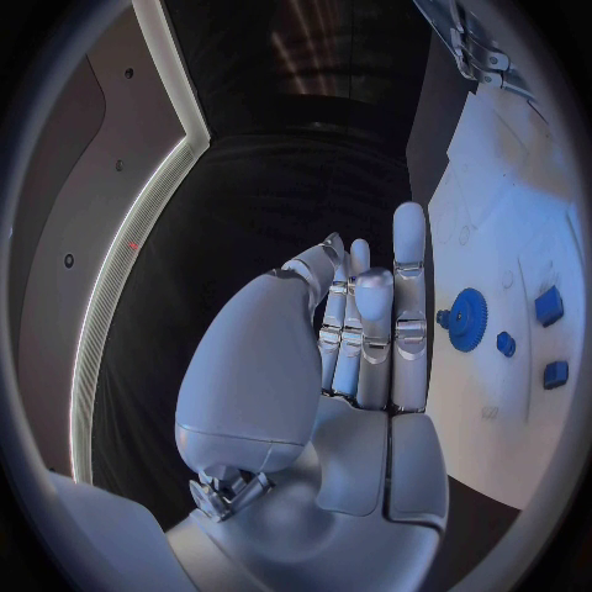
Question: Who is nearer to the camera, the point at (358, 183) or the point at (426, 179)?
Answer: point at (426, 179)

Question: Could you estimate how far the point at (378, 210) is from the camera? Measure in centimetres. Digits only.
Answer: 71.9

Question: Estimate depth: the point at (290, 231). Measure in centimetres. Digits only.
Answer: 74.8

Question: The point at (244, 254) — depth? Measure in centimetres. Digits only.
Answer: 74.5

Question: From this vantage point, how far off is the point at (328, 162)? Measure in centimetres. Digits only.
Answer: 86.7

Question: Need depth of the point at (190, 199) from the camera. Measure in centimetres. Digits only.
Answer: 97.7

